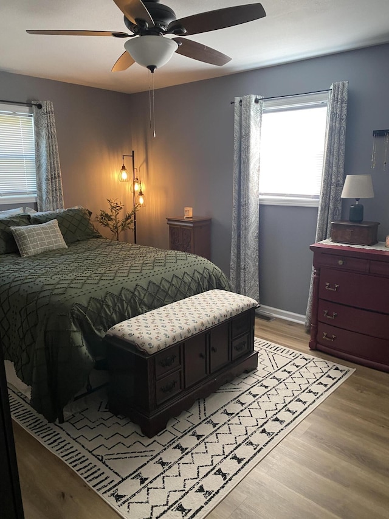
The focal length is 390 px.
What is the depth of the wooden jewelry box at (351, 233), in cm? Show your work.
Opposite edges: (330, 231), (377, 234)
True size: about 37.8 cm
Size in pixels = sqrt((377 - 330)^2 + (234 - 231)^2) = 47 px
Depth = focal length * true size / size in pixels = 390 * 37.8 / 47 = 313.7 cm
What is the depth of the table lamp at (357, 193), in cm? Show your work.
Opposite edges: (357, 174), (357, 222)
True size: about 37.5 cm
Size in pixels = 222 - 174 = 48 px
Depth = focal length * true size / size in pixels = 390 * 37.5 / 48 = 304.7 cm
